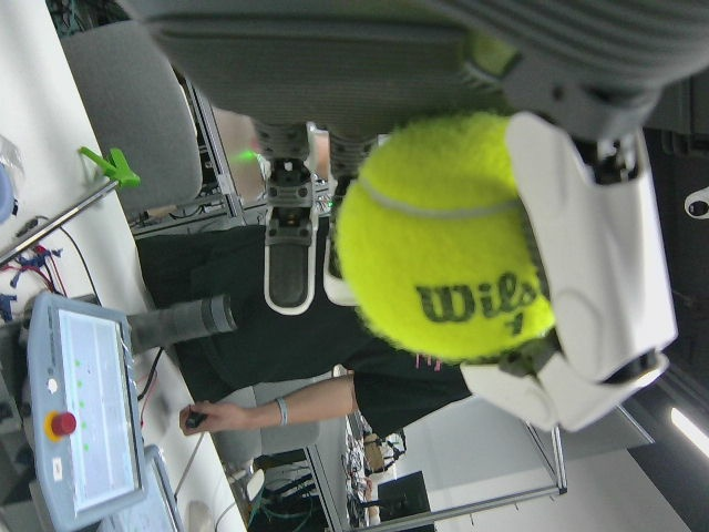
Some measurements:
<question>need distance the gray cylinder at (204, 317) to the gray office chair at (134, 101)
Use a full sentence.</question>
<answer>The gray cylinder at (204, 317) and the gray office chair at (134, 101) are 24.0 inches apart.</answer>
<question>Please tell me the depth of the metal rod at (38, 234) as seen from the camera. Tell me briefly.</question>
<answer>The depth of the metal rod at (38, 234) is 27.2 inches.</answer>
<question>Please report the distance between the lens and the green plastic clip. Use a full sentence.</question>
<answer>The camera depth at the green plastic clip is 40.1 inches.</answer>
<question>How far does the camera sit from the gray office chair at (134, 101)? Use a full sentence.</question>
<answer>The range from the camera to the gray office chair at (134, 101) is 48.3 inches.</answer>
